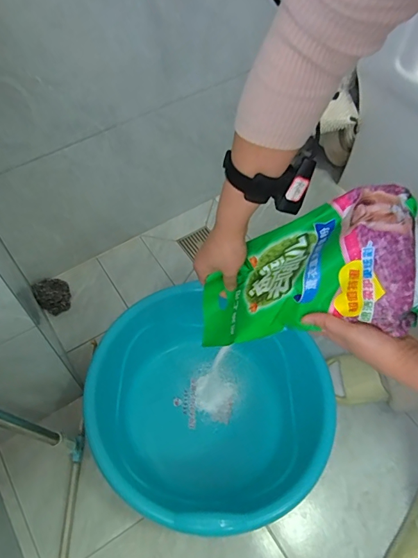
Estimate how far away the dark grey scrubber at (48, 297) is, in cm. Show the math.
Edge pixels: (32, 294), (71, 294)
Real size ≈ 9.9 cm
Size in pixels = 71 - 32 = 39 px
Focal length ≈ 400 px
Depth = focal length · real size / size in pixels = 400 · 9.9 / 39 = 101.5 cm
